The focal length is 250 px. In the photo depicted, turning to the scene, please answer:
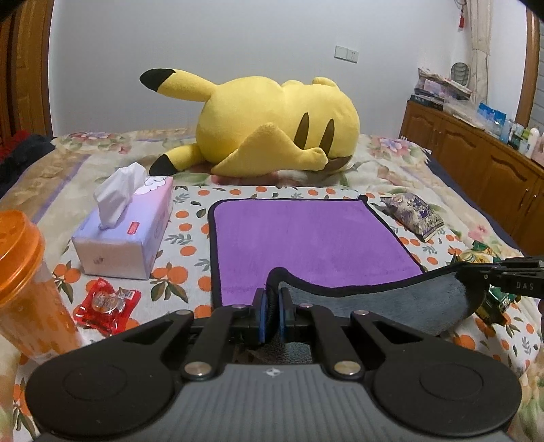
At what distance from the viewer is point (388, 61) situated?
1.373 meters

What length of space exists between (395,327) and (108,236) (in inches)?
10.35

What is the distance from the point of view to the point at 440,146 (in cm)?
135.9

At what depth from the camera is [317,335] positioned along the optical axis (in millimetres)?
78

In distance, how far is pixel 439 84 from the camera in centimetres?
127.2

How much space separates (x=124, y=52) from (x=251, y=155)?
140.5 centimetres

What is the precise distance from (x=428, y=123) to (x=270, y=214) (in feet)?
5.537

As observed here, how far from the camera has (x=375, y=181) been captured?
2.104 ft

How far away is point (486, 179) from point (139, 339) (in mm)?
1604

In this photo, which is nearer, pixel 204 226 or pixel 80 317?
pixel 80 317

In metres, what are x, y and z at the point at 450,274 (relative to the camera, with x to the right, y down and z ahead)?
(0.191, 0.042, 0.224)

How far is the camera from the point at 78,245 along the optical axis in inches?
8.56

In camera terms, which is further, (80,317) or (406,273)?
(406,273)

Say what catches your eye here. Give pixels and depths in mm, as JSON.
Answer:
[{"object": "purple towel", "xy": [306, 238], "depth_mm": 360}, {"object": "orange-print bed sheet", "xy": [190, 231], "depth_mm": 343}, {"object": "yellow Pikachu plush", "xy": [272, 126], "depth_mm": 419}]

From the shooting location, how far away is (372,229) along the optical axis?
1.326ft

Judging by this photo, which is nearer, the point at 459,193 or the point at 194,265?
the point at 194,265

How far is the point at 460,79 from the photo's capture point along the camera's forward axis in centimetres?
133.6

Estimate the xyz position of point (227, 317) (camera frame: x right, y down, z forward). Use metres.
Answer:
(-0.018, 0.031, 0.092)
